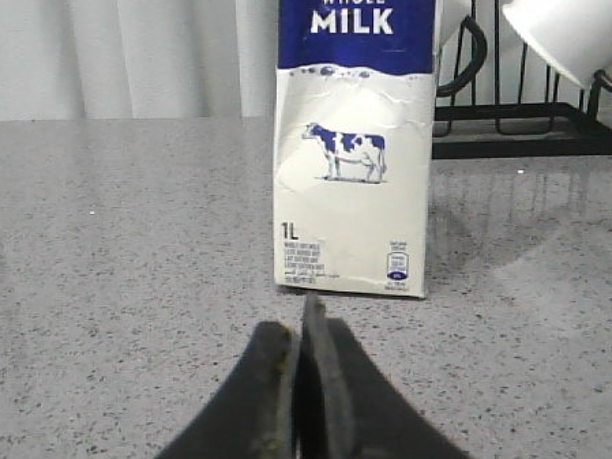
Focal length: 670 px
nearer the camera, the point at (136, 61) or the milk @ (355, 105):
milk @ (355, 105)
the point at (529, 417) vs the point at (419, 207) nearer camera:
point at (529, 417)
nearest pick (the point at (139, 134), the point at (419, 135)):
point at (419, 135)
